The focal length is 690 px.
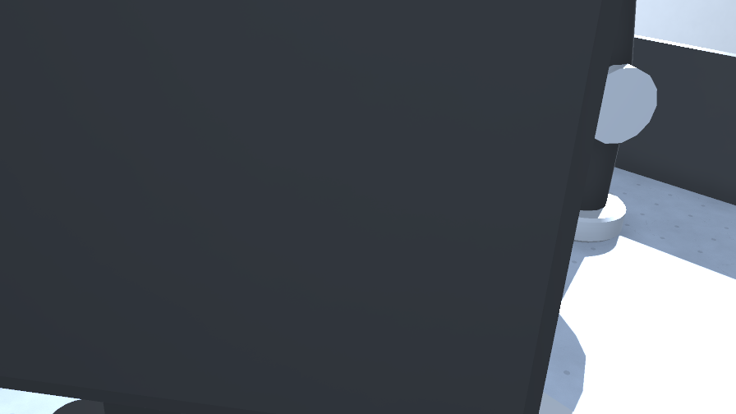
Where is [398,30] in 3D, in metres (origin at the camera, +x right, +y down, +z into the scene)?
(0.015, -0.083, 0.326)

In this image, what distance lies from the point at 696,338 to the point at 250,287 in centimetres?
52.5

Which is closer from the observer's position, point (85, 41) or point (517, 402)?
point (85, 41)

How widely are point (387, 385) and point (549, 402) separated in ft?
0.846

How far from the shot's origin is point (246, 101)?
0.352 meters

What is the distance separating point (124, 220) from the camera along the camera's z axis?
39.4 centimetres

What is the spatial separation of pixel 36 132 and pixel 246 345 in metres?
0.170

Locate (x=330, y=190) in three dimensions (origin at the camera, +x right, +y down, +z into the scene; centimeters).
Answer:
(-2.0, -0.9, 36.7)

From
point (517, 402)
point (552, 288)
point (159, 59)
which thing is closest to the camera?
point (159, 59)

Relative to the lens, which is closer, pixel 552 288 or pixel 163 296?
pixel 552 288

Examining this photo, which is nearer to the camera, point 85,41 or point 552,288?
point 85,41

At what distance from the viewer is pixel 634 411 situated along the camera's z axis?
2.015 ft

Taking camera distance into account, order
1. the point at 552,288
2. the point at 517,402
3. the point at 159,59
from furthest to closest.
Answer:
the point at 517,402 > the point at 552,288 > the point at 159,59

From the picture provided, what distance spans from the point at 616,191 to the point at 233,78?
0.830 m

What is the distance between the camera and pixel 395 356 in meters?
0.408

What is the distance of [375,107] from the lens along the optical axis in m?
0.344

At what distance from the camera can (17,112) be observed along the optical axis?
373mm

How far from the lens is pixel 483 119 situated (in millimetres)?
339

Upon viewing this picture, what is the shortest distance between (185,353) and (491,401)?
19.0cm

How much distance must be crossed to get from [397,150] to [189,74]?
112 mm

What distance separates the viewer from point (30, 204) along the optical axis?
0.398 metres

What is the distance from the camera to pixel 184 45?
0.344 meters

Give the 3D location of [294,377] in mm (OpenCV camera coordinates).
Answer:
(-45, 105, 426)
